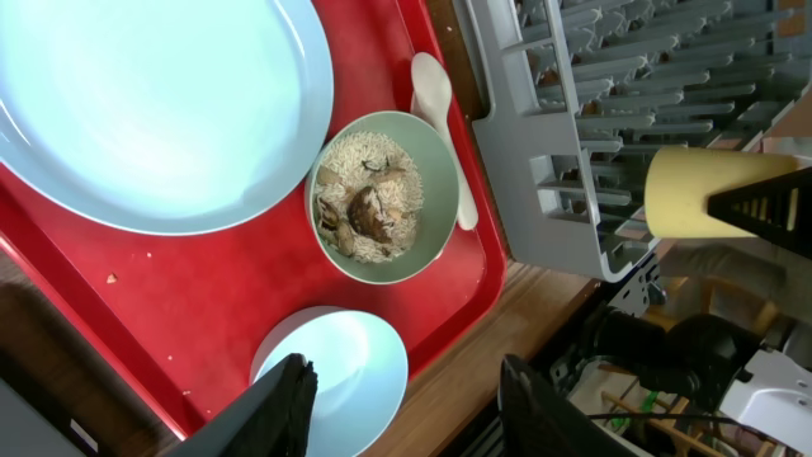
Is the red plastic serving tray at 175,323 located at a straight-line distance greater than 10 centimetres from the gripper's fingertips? Yes
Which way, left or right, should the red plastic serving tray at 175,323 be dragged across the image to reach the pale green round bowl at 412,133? Right
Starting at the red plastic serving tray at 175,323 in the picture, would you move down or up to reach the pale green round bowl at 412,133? Up
